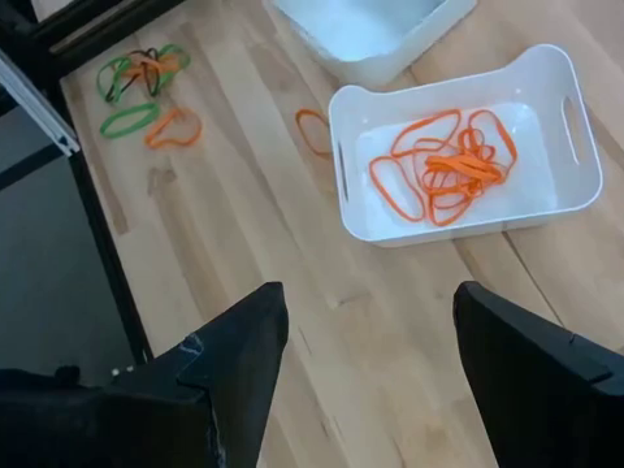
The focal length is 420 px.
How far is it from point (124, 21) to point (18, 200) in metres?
1.35

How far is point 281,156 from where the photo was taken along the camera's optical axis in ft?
1.49

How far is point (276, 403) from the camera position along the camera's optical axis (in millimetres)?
402

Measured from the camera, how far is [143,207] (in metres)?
0.48

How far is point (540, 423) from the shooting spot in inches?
2.72

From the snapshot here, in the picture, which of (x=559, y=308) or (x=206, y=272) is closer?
(x=559, y=308)

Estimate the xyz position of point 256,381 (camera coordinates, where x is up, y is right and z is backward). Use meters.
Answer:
(-0.028, -0.010, -0.080)

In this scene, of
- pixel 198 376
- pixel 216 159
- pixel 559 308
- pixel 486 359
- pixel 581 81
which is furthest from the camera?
pixel 216 159

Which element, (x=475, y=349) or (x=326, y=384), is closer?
(x=475, y=349)

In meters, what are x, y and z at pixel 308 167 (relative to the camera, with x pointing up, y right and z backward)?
(0.070, -0.003, -0.443)

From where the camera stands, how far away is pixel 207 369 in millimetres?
64

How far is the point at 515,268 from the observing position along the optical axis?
14.58 inches

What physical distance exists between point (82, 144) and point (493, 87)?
18.52 inches

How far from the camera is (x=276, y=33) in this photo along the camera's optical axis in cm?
48.7

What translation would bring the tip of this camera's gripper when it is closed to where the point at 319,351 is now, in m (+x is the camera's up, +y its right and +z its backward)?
(-0.093, -0.010, -0.293)

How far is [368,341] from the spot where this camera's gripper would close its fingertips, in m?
0.30

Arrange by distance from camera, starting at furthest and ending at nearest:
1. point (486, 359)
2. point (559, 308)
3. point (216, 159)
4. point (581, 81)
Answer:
point (216, 159) > point (581, 81) > point (559, 308) > point (486, 359)

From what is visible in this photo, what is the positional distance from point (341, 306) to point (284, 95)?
0.24m

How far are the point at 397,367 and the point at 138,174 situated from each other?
353mm

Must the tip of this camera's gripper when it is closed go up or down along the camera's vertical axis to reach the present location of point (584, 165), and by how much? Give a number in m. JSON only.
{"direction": "up", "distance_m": 0.076}

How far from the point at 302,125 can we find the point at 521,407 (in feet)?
1.35

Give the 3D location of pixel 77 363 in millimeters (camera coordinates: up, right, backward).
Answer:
(-412, -745, -1385)

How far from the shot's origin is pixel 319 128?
44.8 centimetres

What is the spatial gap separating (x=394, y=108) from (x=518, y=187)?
0.454ft

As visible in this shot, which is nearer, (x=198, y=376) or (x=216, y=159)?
(x=198, y=376)

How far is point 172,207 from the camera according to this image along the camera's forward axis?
47.5cm

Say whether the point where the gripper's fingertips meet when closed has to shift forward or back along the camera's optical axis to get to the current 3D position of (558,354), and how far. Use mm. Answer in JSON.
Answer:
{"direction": "back", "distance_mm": 42}
